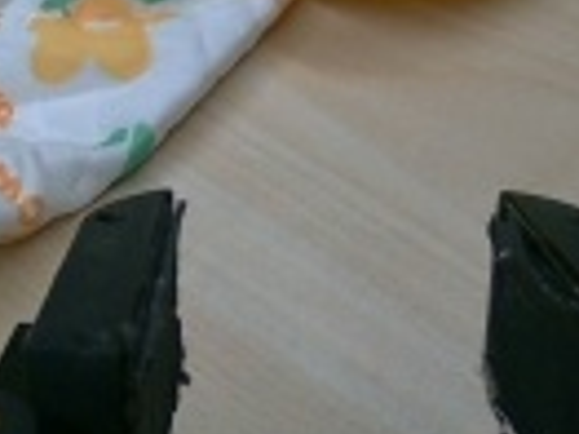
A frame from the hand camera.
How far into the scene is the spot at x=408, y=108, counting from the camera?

about 0.190 meters

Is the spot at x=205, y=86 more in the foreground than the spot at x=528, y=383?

no

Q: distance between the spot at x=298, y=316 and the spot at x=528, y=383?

about 0.078 meters

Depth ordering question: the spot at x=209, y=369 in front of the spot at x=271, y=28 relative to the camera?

yes

